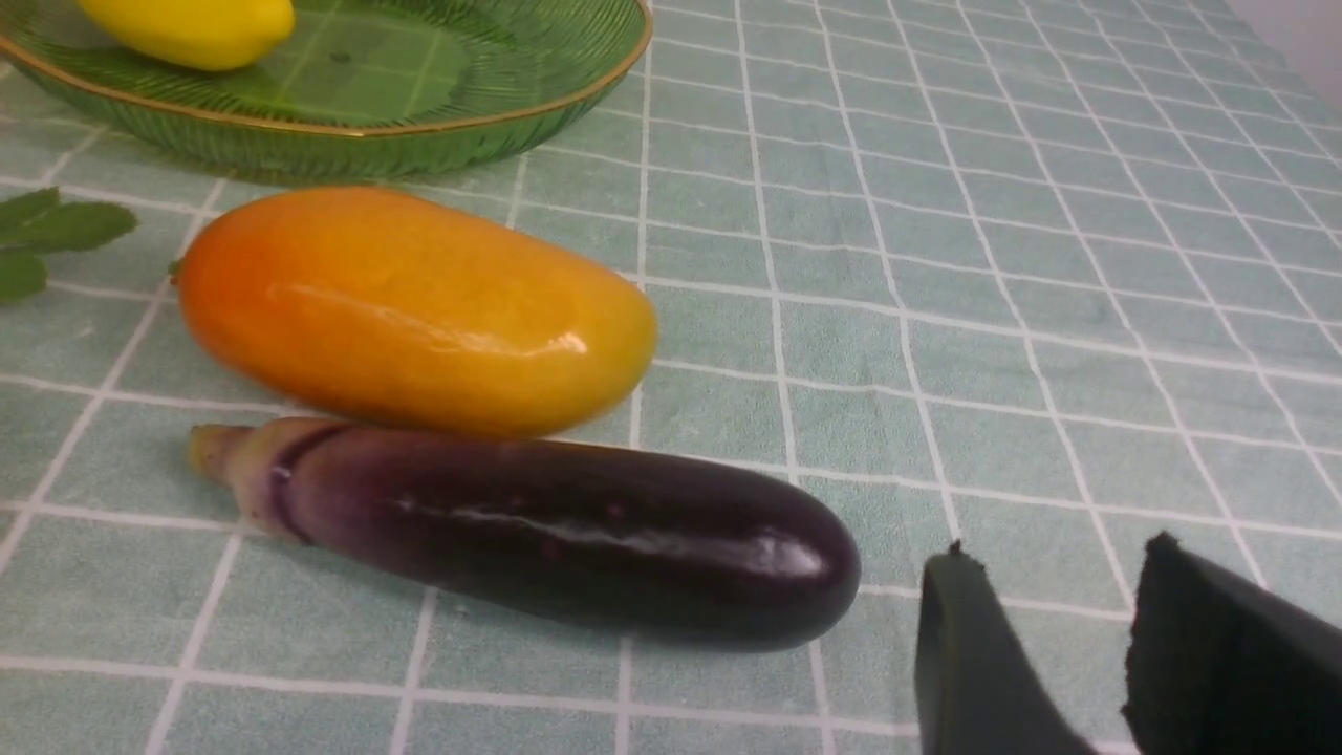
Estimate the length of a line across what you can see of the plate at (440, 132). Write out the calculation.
Physical size: about 18.6 cm
Edge pixels: (47, 91), (611, 91)
Apparent size = 611 - 47 = 564 px
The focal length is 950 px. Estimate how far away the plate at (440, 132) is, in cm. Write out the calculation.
Depth = focal length * physical size / apparent size = 950 * 18.6 / 564 = 31.3 cm
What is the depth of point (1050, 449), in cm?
30.6
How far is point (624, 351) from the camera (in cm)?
25.0
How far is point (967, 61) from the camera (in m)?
0.519
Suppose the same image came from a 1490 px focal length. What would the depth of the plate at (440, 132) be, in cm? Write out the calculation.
Depth = focal length * physical size / apparent size = 1490 * 18.6 / 564 = 49.1 cm
